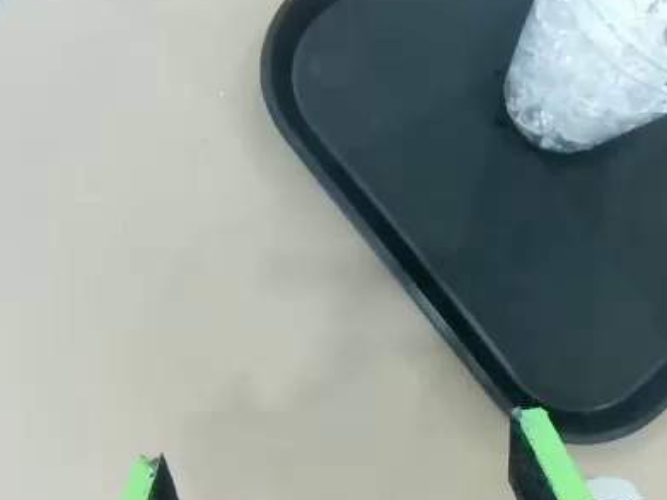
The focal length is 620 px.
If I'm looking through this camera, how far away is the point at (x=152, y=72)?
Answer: Roughly 30.2 cm.
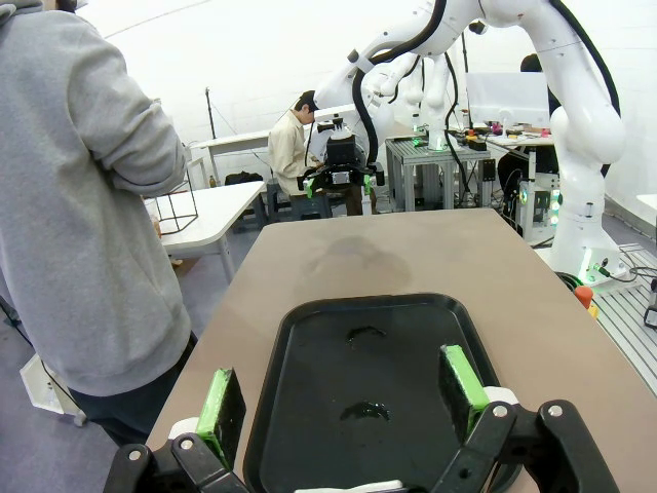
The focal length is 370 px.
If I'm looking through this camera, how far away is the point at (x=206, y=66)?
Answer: Roughly 323.5 cm.
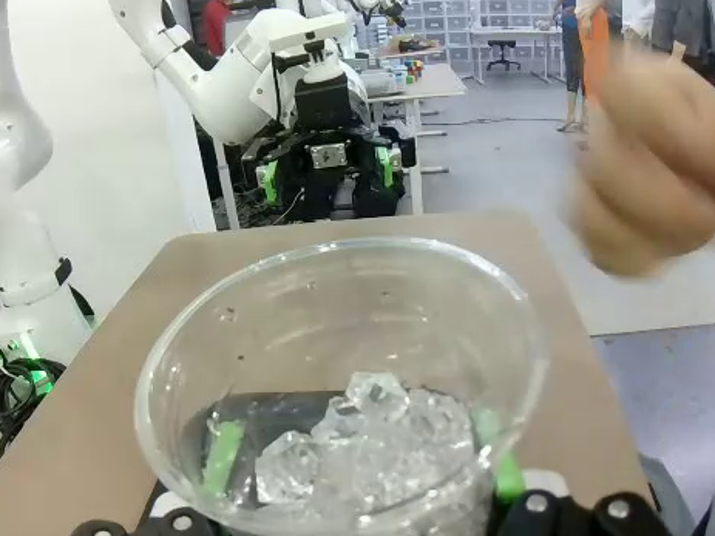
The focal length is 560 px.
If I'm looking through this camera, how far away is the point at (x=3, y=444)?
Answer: Roughly 60.3 cm.
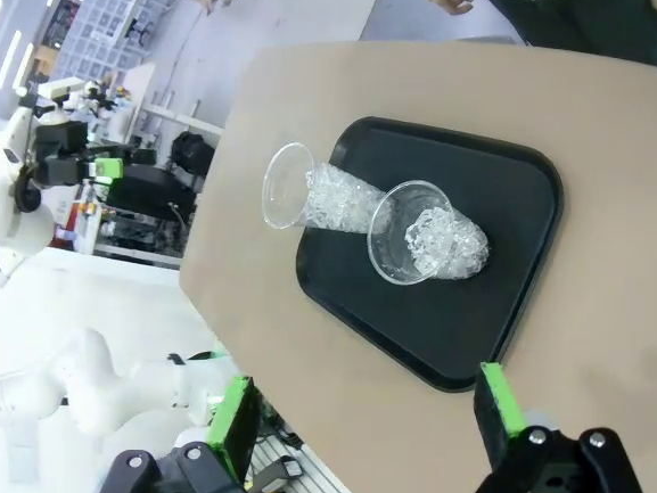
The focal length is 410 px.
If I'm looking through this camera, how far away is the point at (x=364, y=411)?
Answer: Roughly 47.9 cm.
